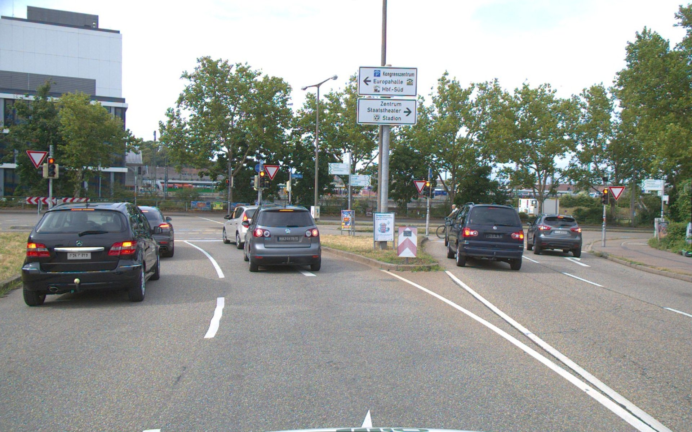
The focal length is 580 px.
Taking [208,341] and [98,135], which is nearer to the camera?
[208,341]

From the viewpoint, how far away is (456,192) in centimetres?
6433

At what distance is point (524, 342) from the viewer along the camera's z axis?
6984 mm

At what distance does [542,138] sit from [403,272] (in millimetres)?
53164

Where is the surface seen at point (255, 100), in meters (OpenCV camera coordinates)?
(-8.10, -9.04, 49.12)

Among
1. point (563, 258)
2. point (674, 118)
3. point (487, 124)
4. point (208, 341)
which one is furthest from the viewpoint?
point (487, 124)

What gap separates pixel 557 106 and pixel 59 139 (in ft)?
158

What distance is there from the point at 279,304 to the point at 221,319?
1589mm

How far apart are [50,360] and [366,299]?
5472 millimetres

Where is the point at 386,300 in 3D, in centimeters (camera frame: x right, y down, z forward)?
(61, 148, 1032)

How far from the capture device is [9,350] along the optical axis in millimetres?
6591

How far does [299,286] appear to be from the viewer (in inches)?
463

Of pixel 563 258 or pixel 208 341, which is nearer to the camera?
pixel 208 341

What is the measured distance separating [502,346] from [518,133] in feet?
204

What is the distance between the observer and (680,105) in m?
43.6

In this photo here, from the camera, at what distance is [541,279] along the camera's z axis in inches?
549

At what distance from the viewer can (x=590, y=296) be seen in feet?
36.7

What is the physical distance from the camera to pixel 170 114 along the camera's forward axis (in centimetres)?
5022

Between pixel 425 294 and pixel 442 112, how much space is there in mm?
54490

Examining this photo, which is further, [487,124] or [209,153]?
[487,124]

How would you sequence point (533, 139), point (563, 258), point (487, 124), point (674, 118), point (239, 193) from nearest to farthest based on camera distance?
1. point (563, 258)
2. point (674, 118)
3. point (239, 193)
4. point (487, 124)
5. point (533, 139)

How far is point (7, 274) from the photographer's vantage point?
11.9 metres

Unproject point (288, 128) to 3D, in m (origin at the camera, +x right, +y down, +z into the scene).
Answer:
(-5.59, -7.13, 51.67)
